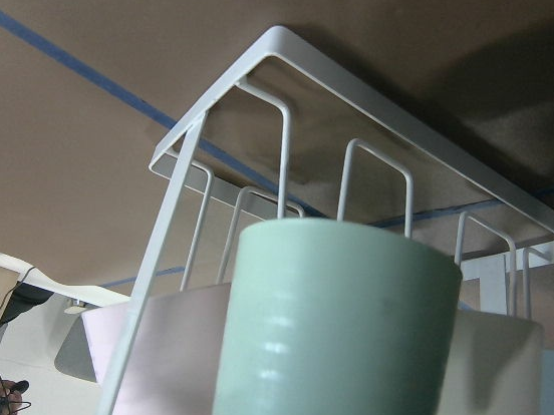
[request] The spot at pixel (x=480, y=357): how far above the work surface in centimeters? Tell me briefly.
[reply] It's 9.8 centimetres up.
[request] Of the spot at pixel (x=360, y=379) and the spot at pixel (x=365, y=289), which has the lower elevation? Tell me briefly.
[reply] The spot at pixel (x=365, y=289) is lower.
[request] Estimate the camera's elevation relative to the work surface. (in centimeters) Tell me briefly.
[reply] The camera is at 13.6 centimetres.
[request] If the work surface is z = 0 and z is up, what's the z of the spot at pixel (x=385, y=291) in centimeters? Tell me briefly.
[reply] It's 9.7 centimetres up.
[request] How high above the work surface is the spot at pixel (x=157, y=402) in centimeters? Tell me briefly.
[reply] Its height is 12.9 centimetres.
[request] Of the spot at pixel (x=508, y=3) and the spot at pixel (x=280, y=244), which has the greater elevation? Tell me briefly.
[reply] The spot at pixel (x=280, y=244) is higher.
